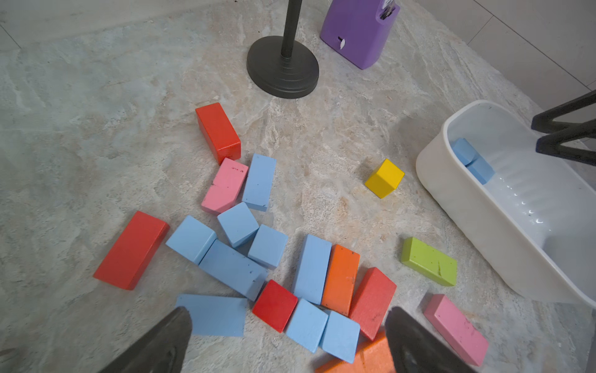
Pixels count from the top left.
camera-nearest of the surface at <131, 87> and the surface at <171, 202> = surface at <171, 202>
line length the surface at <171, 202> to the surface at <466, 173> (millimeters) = 315
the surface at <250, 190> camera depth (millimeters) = 220
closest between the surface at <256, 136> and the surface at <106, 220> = surface at <106, 220>
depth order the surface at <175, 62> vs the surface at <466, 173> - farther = surface at <175, 62>
